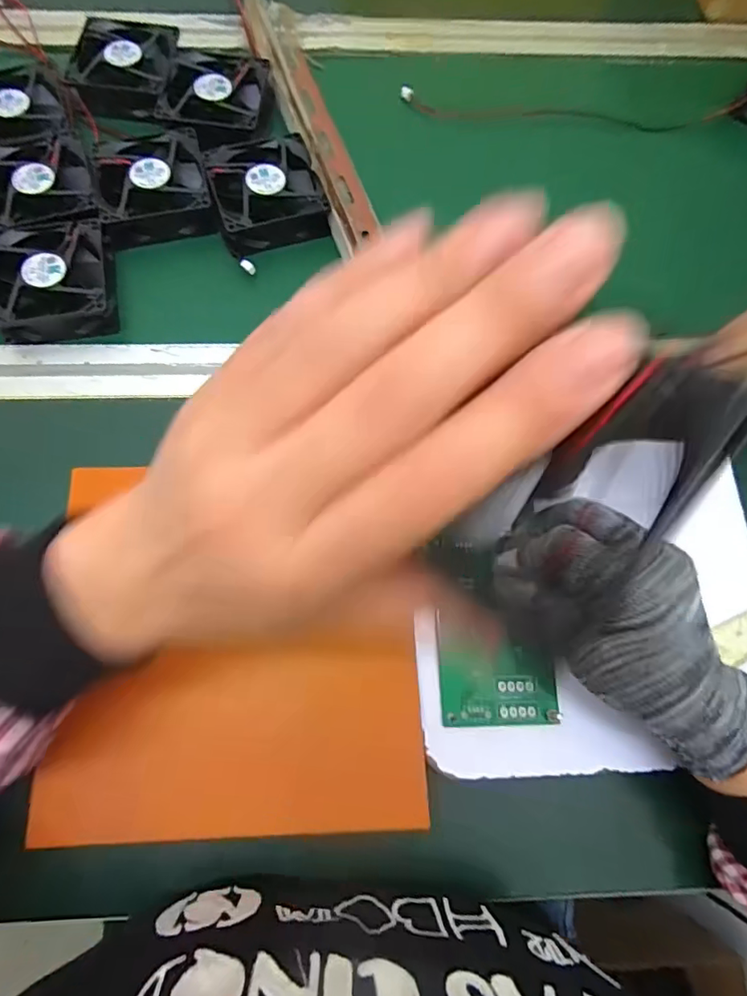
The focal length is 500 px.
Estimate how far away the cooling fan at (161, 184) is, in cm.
38.7
